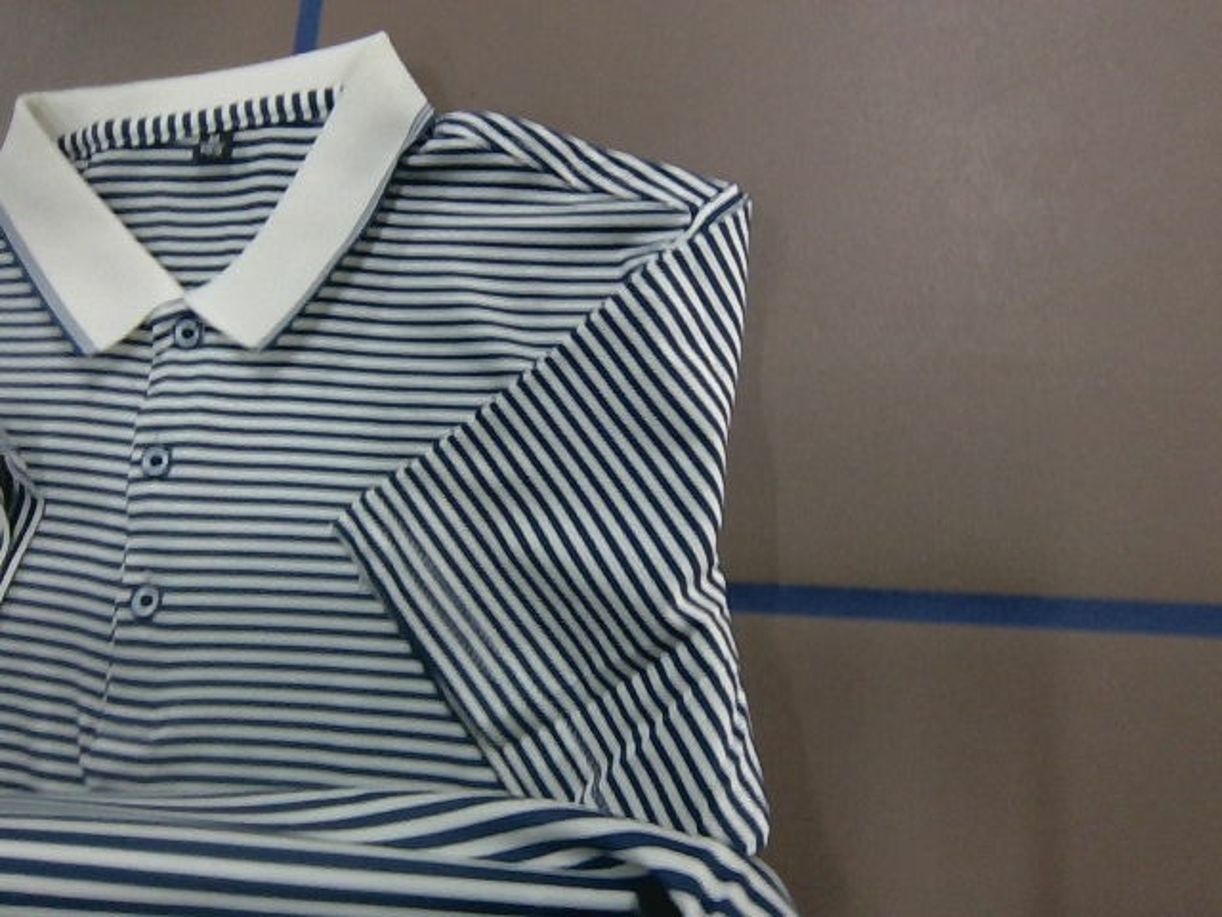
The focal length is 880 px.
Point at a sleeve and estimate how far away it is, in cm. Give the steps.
Pixel: (541, 553)
Endpoints: (340, 533), (718, 521)
Size in pixels = sqrt((718 - 340)^2 + (533 - 521)^2) = 378 px
Actual size ≈ 12.8 cm
Distance from the camera = focal length * actual size / size in pixels = 880 * 12.8 / 378 = 29.8 cm
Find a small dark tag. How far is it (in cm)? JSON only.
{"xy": [214, 148], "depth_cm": 34.8}
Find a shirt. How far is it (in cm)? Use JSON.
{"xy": [367, 367], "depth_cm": 31.5}
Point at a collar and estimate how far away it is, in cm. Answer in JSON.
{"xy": [96, 276], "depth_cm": 33.9}
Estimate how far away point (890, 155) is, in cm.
30.8
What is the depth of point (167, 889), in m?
0.199
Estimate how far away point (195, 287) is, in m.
0.339
